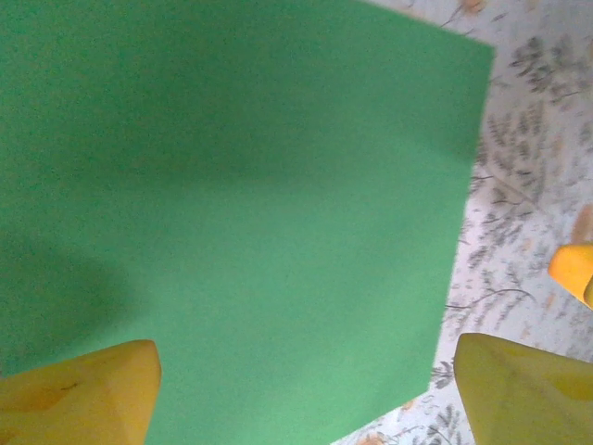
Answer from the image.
**Question:** What's the camera depth reading for the surface at (60,344)?
**Answer:** 9.7 centimeters

**Question:** From this vantage point, how far off is the surface at (418,151)?
**Answer:** 15.8 centimeters

**Question:** How far apart are the surface at (461,182) and the green sheet at pixel (241,204) in real space, point to point?
**Answer:** 12.2 centimeters

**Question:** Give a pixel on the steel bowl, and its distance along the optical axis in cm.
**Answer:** not in frame

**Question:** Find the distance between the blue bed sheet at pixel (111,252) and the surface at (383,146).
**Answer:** not in frame

